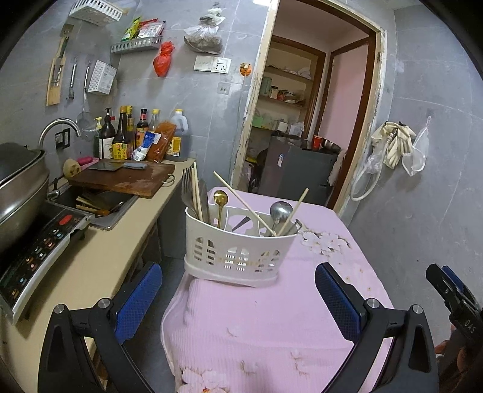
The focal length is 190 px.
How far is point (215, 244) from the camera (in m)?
0.28
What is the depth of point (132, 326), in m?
0.07
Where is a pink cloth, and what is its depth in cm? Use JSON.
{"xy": [227, 337], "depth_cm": 23.0}
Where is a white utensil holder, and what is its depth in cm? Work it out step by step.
Position in the image: (250, 258)
Opposite edges: (186, 237), (286, 254)
Apparent size = √((286 - 186)² + (254 - 237)²) = 101 px
True size ≈ 16.9 cm
Distance from the camera = focal length × true size / apparent size = 190 × 16.9 / 101 = 31.8 cm
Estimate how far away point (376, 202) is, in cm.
88.3
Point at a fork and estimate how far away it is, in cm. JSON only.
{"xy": [187, 187], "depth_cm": 29.0}
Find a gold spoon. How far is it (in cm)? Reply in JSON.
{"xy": [220, 197], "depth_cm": 32.7}
